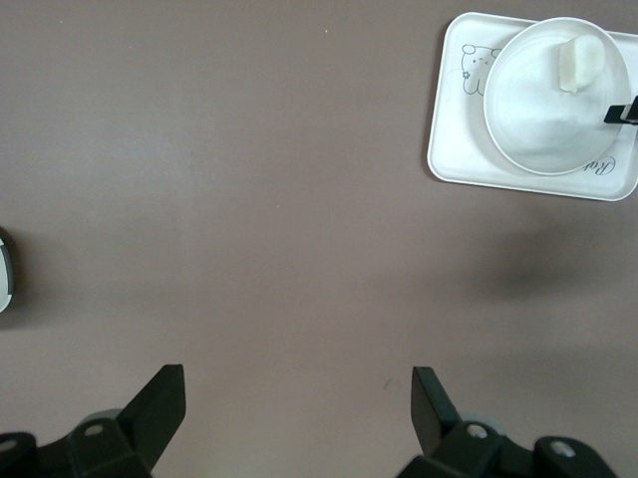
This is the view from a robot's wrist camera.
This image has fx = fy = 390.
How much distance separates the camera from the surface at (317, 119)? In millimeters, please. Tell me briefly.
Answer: 527 mm.
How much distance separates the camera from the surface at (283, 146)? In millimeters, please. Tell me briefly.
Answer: 531 mm.
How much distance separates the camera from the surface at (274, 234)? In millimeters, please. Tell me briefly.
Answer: 549 mm.
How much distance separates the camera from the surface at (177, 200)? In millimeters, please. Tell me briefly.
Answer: 537 mm.
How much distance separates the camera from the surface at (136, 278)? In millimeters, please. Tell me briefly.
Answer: 551 mm.
